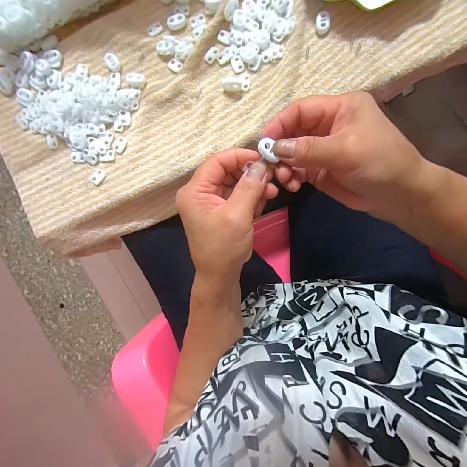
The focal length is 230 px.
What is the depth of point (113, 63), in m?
0.28
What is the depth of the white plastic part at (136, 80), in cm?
27.3
